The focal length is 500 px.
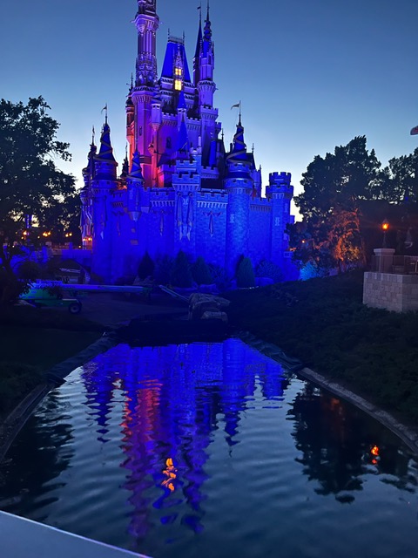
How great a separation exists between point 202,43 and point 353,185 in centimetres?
3833

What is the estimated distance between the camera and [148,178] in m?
62.8

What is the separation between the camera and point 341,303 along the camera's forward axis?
2592cm

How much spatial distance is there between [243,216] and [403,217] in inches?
1035

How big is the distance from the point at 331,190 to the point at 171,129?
95.2 feet

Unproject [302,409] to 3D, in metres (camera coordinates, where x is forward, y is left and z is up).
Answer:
(14.55, -2.75, -3.82)

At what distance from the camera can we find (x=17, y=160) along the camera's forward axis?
25.2 m

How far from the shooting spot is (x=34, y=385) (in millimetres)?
15281

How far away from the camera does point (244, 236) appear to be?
56.2 metres

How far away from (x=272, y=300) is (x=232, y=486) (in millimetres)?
28203

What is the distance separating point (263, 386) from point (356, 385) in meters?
3.16

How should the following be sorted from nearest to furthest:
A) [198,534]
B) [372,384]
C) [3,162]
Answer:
1. [198,534]
2. [372,384]
3. [3,162]

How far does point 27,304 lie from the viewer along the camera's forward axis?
30312mm

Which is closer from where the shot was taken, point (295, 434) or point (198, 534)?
point (198, 534)

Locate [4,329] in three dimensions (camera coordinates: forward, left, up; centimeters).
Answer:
(2509, 1033, -253)

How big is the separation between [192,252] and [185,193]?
6368 millimetres

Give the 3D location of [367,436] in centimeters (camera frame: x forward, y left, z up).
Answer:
(1220, -391, -387)

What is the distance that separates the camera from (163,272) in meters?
52.6

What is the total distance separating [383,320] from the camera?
19609 mm

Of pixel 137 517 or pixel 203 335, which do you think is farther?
pixel 203 335

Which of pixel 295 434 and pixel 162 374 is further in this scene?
pixel 162 374

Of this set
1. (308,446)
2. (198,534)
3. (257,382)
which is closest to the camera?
(198,534)

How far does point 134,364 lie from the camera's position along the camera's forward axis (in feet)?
67.4
